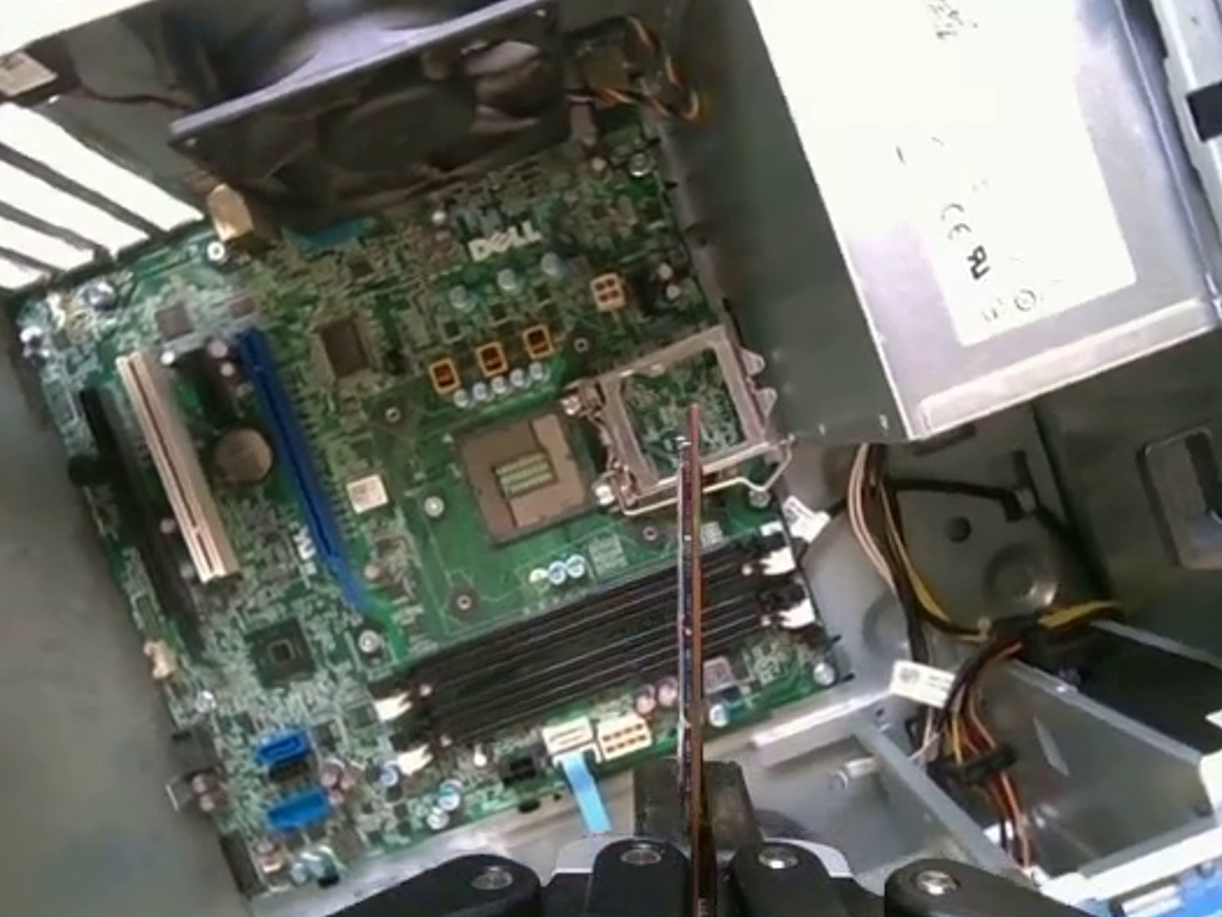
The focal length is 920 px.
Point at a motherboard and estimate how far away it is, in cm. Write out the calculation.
Location: (373, 450)
Endpoints: (128, 600), (761, 388)
Size in pixels = sqrt((761 - 128)^2 + (600 - 388)^2) = 668 px
Actual size ≈ 24.7 cm
Depth = focal length * actual size / size in pixels = 920 * 24.7 / 668 = 34.0 cm
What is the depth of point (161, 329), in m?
0.337
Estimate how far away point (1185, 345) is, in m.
0.236
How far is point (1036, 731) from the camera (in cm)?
30.3
